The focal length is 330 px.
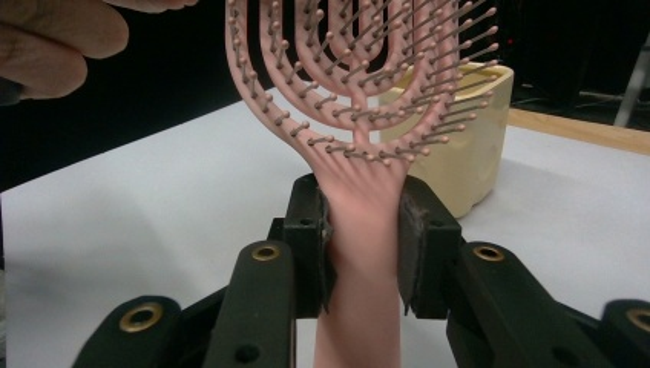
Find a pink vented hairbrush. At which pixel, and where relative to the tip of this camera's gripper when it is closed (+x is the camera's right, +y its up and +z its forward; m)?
(361, 98), offset (0.000, 0.027, -0.032)

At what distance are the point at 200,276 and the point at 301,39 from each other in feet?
0.774

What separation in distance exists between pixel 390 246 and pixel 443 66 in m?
0.047

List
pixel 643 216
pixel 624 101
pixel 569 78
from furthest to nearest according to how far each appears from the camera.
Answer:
pixel 569 78
pixel 624 101
pixel 643 216

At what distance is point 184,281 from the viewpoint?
264 millimetres

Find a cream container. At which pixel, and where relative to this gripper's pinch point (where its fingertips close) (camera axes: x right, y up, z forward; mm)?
[468, 144], offset (92, 34, 121)

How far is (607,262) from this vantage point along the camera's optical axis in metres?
0.223

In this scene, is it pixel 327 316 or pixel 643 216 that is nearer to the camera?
pixel 327 316

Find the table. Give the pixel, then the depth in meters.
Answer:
(154, 200), 0.372 meters

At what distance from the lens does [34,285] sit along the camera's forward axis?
28.4 centimetres

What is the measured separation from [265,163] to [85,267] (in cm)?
20.7

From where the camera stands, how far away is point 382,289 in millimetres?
88

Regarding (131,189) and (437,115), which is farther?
(131,189)

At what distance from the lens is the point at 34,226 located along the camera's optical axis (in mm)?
363

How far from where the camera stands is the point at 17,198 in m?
0.424

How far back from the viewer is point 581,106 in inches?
69.90

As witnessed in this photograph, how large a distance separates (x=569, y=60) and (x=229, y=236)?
6.759ft

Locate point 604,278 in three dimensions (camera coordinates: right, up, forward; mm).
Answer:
(181, -61, 214)

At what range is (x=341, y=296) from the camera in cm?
8.7

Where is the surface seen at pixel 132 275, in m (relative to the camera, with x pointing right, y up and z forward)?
(-0.161, -0.077, 0.277)
